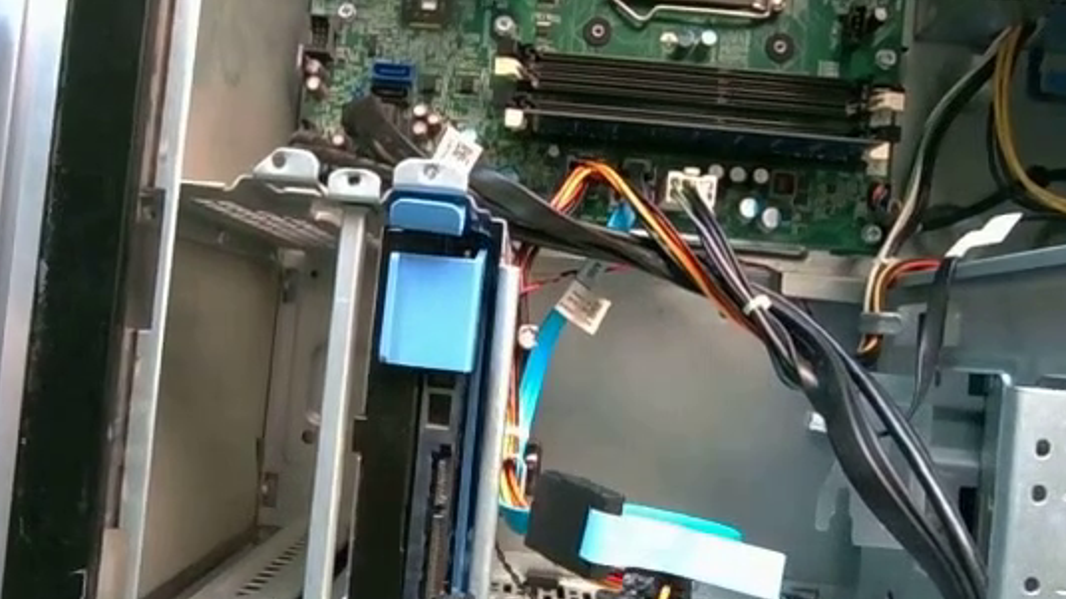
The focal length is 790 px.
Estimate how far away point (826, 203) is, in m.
0.320
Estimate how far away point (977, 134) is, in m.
0.323
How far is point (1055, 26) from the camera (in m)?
0.306
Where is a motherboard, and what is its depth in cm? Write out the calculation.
Pixel: (675, 6)
Edges: (311, 42), (905, 42)
Size in pixels = 905 - 311 = 594 px
Actual size ~ 24.4 cm
Depth = focal length * actual size / size in pixels = 790 * 24.4 / 594 = 32.5 cm
